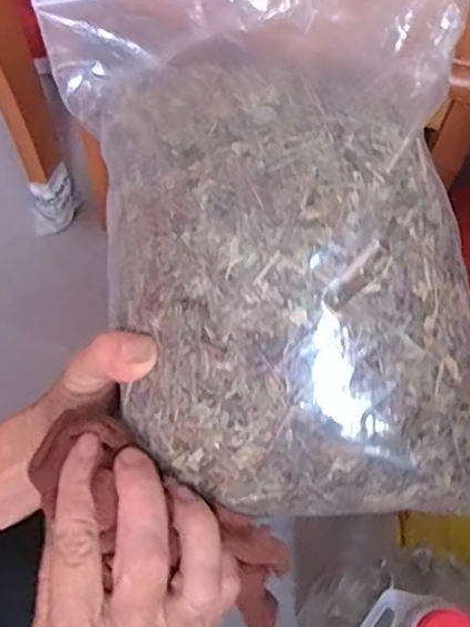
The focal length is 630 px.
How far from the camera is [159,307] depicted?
29.2 centimetres

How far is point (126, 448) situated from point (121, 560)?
4.8cm

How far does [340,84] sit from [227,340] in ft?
0.502

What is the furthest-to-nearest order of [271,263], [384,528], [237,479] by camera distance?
[384,528], [237,479], [271,263]

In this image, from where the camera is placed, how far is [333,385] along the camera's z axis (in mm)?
272

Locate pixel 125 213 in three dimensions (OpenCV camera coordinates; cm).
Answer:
(-5.3, -4.9, 30.4)

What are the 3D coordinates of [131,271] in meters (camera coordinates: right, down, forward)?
(-0.049, -0.021, 0.302)

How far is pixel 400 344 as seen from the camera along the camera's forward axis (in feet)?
0.890

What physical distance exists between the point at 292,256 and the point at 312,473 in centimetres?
9.7

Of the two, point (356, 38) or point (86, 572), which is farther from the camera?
point (356, 38)

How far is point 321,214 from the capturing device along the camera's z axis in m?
0.268

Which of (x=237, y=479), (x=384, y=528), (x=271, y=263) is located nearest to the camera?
(x=271, y=263)

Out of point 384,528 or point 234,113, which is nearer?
point 234,113

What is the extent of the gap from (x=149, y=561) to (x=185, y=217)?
0.142m

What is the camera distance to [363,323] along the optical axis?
0.883 ft

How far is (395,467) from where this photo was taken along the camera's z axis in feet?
0.917

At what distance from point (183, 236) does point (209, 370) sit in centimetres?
6.1

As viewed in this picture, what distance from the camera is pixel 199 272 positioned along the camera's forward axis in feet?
0.918

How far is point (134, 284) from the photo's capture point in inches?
11.89

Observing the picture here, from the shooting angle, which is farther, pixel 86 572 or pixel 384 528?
pixel 384 528

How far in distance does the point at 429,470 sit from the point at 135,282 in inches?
6.23

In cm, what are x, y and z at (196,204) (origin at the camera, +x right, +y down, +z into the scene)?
(-1.7, -5.0, 27.8)

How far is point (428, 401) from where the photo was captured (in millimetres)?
278
